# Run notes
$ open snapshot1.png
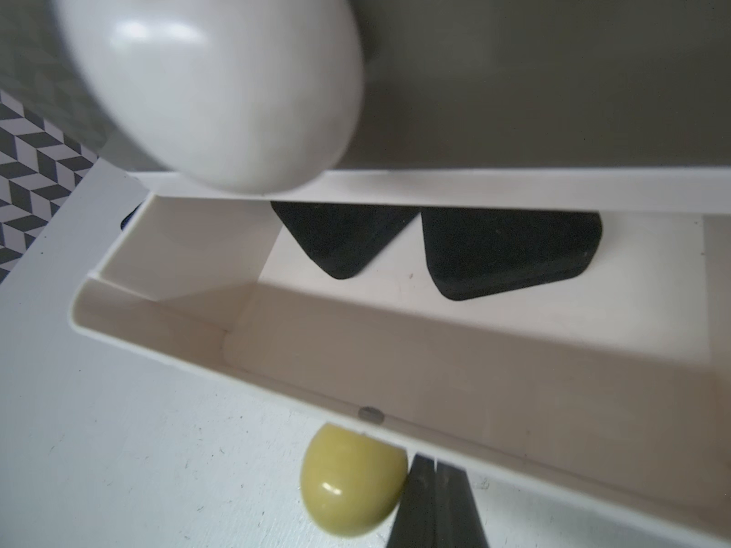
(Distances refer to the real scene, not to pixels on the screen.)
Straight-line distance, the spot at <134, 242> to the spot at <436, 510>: five inches.
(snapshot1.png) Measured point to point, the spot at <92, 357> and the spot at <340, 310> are twelve inches apart.
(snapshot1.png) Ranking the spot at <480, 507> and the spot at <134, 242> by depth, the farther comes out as the spot at <480, 507>.
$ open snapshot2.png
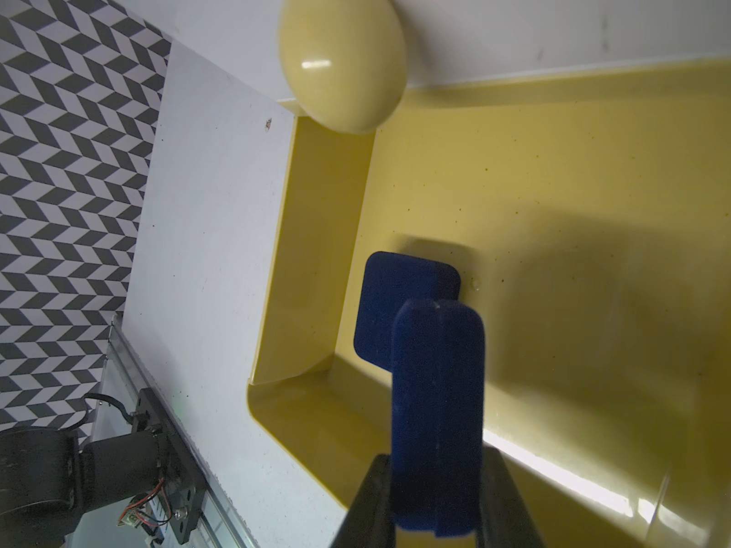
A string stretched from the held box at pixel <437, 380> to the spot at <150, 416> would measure eighteen inches.
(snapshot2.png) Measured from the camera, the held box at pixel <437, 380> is three inches away.
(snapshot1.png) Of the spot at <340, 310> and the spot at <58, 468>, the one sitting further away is the spot at <58, 468>.
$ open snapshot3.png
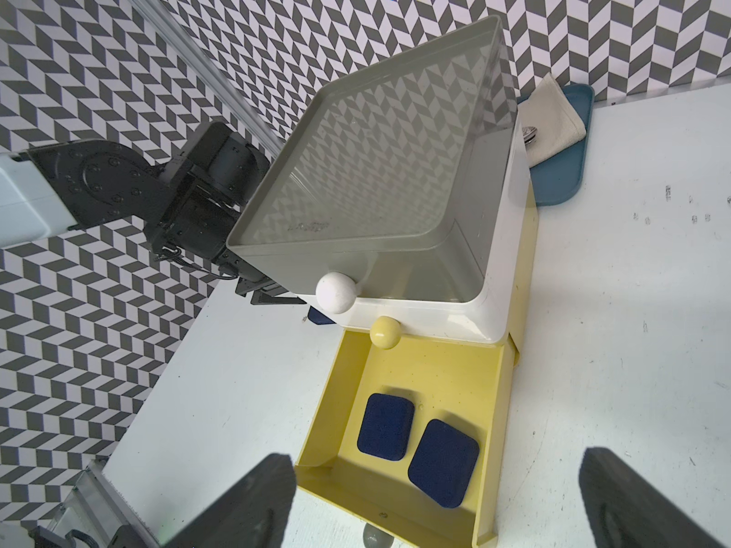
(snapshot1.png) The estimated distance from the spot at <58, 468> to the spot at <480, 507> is thirteen inches.
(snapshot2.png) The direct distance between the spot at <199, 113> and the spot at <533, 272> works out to seventeen inches.
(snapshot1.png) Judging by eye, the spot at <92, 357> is thirteen inches from the camera.
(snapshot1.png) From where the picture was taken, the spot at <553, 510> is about five inches away.
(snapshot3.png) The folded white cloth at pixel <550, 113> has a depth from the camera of sixteen inches.
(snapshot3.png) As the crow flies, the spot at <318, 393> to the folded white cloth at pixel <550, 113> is nineteen inches.
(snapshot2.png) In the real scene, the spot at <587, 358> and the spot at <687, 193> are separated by three inches, point to point.
